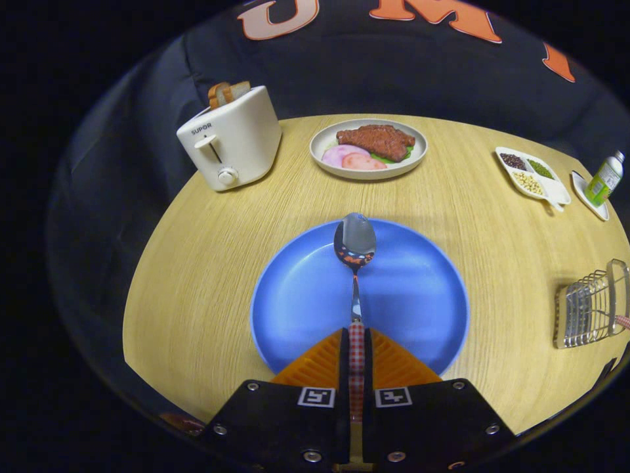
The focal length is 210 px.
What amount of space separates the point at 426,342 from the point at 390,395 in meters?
0.13

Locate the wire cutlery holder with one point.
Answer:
(590,305)

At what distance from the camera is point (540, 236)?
6.70 inches

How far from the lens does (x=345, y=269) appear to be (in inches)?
8.66

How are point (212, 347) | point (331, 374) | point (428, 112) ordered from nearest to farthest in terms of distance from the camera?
point (331, 374), point (212, 347), point (428, 112)

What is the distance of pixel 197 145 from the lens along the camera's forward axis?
0.26 m

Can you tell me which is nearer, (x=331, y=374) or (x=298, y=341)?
(x=331, y=374)

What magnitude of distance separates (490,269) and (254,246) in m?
0.29

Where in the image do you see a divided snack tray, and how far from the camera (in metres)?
(531, 173), 0.217 metres

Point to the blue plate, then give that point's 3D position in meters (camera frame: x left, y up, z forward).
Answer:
(300, 309), at (0.017, -0.082, 0.203)

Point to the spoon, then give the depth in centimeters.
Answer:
(355, 244), 18.6 centimeters

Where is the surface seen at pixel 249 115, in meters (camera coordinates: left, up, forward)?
(0.111, 0.208, 0.267)

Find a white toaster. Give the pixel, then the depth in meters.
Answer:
[231,140], 0.273 meters

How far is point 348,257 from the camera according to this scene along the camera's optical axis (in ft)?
0.61

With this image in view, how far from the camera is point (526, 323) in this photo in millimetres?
125

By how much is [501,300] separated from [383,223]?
167 mm

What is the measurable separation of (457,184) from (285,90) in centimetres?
60.4

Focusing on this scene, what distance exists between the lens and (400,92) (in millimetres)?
427

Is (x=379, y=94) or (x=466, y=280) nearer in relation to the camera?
(x=466, y=280)

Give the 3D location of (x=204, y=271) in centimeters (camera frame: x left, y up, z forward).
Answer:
(16.0, -5.4, 27.4)

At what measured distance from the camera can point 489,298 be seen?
16.1cm

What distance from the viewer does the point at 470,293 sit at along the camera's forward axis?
0.17 metres

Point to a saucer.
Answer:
(585, 194)
